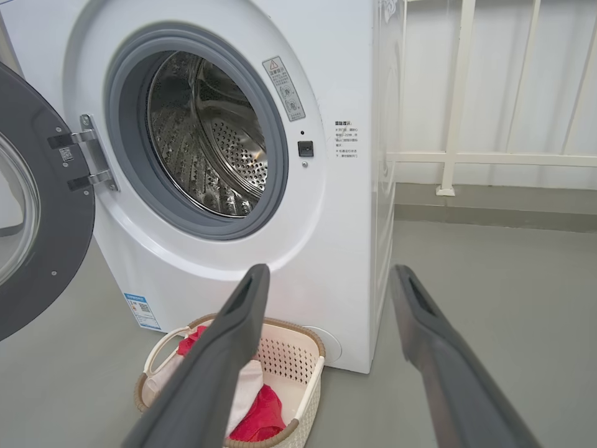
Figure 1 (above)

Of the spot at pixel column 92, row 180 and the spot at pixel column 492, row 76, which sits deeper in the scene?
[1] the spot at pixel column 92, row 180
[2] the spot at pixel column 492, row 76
2

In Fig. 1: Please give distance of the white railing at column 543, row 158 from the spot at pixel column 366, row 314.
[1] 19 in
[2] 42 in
2

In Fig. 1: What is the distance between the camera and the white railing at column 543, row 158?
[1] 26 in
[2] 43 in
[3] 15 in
2

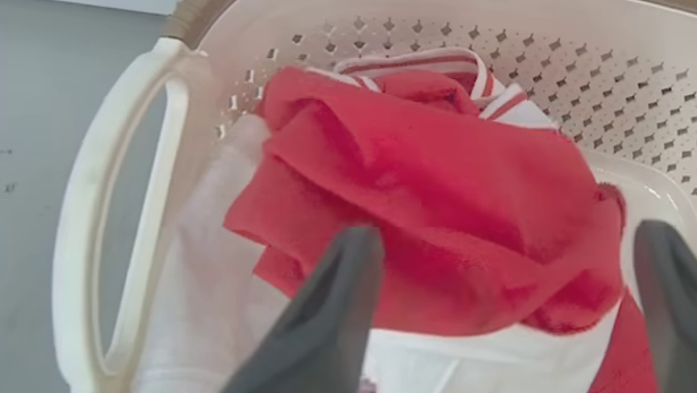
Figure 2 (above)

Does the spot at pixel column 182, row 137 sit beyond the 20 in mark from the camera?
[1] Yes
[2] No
2

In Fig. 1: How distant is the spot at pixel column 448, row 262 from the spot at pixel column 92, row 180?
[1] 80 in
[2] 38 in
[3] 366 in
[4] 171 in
2

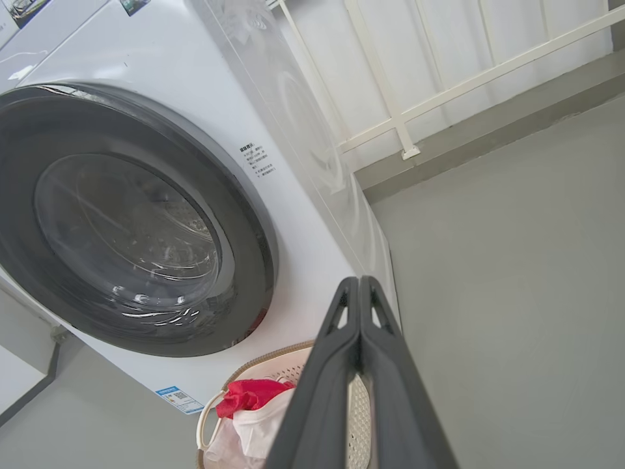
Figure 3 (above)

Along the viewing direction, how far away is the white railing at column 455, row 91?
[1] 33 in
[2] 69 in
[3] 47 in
3

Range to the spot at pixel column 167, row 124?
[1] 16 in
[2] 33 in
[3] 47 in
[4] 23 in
1

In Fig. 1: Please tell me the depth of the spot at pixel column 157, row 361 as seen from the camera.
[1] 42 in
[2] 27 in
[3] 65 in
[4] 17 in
2

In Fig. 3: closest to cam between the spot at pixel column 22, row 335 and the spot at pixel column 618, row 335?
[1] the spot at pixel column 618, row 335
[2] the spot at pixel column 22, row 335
1

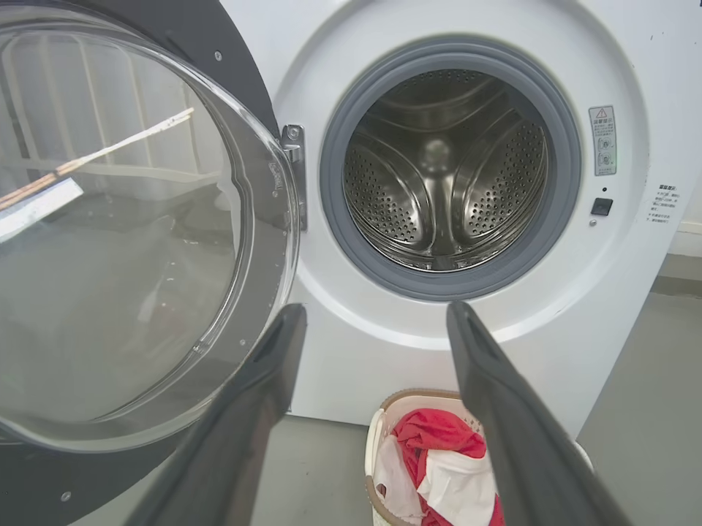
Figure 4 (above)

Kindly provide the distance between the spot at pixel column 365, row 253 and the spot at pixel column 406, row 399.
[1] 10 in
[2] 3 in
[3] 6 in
1

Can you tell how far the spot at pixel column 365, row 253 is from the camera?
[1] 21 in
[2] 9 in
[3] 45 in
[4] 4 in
1

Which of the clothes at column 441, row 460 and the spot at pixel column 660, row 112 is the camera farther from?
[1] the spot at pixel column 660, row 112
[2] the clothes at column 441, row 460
2

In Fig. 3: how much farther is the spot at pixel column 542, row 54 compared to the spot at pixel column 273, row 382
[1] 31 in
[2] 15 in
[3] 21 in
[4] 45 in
3

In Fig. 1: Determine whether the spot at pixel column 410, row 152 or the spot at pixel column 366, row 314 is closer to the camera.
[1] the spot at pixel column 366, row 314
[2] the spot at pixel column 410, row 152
1

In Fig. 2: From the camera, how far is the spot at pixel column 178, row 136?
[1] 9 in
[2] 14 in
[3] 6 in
1

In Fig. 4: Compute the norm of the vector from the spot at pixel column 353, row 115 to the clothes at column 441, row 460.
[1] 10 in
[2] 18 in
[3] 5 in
2

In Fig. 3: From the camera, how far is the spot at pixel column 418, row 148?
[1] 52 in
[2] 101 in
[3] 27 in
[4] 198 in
1

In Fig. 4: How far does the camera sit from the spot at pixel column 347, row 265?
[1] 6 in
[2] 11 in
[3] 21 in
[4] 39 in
3

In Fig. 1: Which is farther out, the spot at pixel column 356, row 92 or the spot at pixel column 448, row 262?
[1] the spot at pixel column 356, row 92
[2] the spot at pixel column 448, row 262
2

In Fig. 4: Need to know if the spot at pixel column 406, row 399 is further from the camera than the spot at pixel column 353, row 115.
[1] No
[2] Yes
2

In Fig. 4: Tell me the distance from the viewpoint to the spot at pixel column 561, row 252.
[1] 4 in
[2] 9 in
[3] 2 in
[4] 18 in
4

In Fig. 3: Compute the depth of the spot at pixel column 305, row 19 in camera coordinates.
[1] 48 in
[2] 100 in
1

